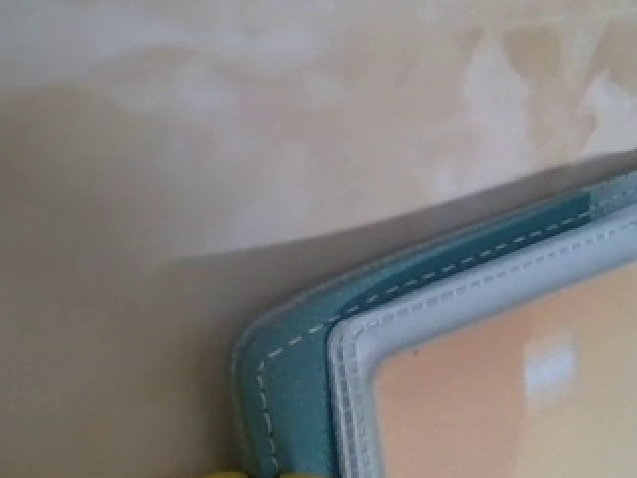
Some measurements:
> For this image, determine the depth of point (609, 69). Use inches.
It's roughly 4.5 inches from the lens.
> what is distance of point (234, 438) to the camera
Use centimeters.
Somewhere near 9.5 centimeters.
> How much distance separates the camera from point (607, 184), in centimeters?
Close to 11.6 centimeters.
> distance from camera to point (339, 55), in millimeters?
Roughly 92 millimeters from the viewpoint.
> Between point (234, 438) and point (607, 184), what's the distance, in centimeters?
Looks like 6.4 centimeters.
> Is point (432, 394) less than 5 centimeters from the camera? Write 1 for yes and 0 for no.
0
